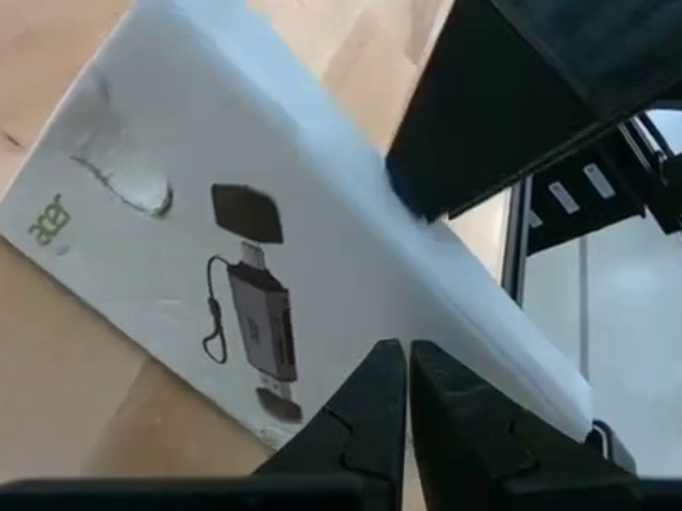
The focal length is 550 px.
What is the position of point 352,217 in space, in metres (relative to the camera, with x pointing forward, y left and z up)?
(0.106, -0.002, 0.007)

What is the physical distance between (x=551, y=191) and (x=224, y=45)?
548mm

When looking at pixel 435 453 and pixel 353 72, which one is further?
pixel 353 72

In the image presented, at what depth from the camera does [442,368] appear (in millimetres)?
89

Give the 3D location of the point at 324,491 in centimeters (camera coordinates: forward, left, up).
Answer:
(3.4, 0.1, -1.5)

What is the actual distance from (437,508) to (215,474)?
8.3 cm

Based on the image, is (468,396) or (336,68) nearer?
(468,396)

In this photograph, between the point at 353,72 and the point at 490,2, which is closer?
the point at 490,2

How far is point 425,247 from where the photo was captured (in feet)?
0.364

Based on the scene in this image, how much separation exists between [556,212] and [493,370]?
528mm

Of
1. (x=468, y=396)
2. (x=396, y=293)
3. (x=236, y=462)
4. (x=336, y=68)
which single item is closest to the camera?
(x=468, y=396)

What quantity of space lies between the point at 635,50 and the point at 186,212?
84mm

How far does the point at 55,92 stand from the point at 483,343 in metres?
0.135

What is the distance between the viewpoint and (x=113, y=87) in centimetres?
10.2

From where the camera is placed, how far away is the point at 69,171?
0.378 feet

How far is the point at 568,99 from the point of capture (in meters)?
0.083

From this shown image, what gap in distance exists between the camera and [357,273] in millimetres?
112

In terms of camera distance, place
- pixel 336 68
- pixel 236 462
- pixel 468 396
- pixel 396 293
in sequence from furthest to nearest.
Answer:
pixel 336 68 > pixel 236 462 > pixel 396 293 > pixel 468 396

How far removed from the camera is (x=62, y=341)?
0.438 ft

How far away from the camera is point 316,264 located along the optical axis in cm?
11.4

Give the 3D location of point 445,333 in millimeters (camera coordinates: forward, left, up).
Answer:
(115, -22, -16)

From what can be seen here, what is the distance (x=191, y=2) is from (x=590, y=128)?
68 millimetres

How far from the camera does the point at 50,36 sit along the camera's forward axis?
165 mm
